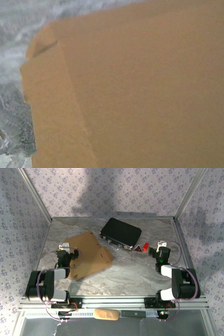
> How far are the pincers' tips from the cardboard near (167, 98), in inches? Leave out the unit.
3.6
